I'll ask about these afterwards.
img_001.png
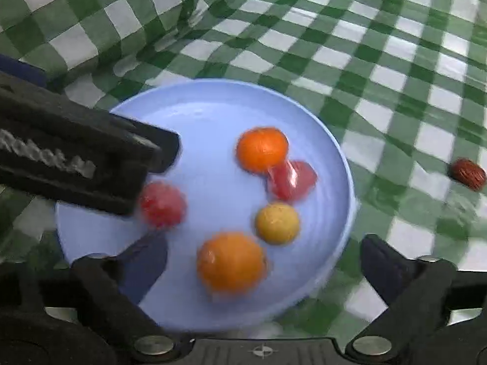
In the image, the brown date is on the right.
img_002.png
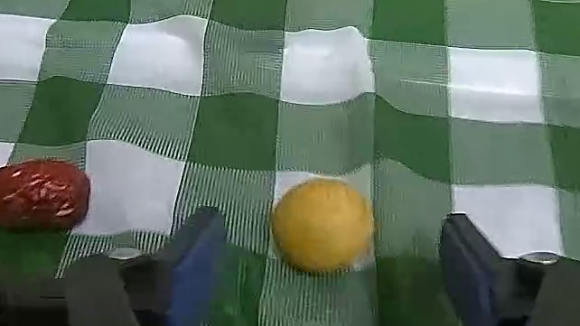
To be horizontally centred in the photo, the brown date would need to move right.
